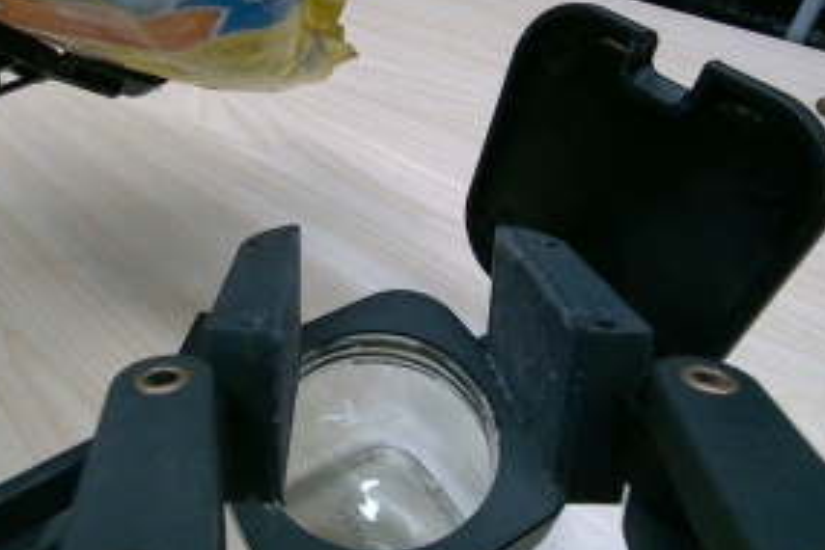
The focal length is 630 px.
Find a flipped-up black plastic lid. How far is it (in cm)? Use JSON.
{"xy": [675, 178], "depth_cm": 12.2}
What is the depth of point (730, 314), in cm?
11.7
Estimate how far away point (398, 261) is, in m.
0.304
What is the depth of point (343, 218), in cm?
32.8
